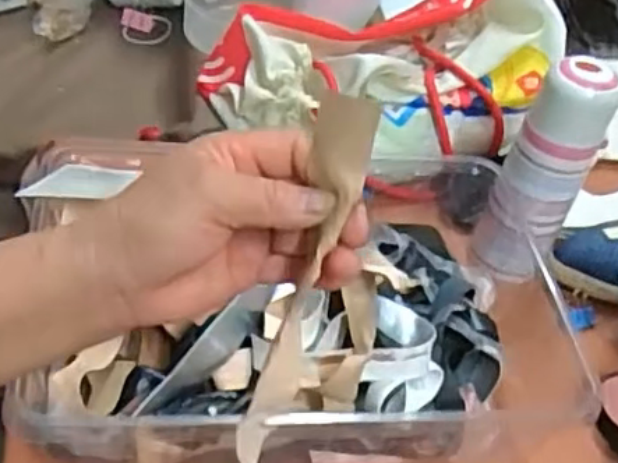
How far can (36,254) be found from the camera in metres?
0.335

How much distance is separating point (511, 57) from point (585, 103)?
0.177m

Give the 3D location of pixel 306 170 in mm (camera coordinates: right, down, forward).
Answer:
(-2, -26, 353)

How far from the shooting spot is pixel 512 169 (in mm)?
677

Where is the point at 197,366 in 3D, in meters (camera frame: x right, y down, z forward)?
(-0.077, 0.092, 0.554)

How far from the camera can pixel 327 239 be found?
34.9 cm

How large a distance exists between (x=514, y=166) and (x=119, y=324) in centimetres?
42.3

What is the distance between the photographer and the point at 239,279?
1.237 feet

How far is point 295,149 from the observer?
1.163 ft

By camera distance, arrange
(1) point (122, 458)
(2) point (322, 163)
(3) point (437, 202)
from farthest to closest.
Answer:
1. (3) point (437, 202)
2. (1) point (122, 458)
3. (2) point (322, 163)

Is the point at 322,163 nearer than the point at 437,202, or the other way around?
the point at 322,163

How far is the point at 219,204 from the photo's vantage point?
32.9 centimetres

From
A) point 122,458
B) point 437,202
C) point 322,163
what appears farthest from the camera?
point 437,202

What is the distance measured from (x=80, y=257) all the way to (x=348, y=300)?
250mm

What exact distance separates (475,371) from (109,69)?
23.19 inches

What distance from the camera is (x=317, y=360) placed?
0.547 meters

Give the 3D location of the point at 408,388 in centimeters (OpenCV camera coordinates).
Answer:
(6.8, 10.9, 56.6)

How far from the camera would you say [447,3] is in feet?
2.715

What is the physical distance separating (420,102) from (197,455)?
40.2 cm

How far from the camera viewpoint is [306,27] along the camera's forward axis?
0.832m

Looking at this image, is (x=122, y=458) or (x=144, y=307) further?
(x=122, y=458)
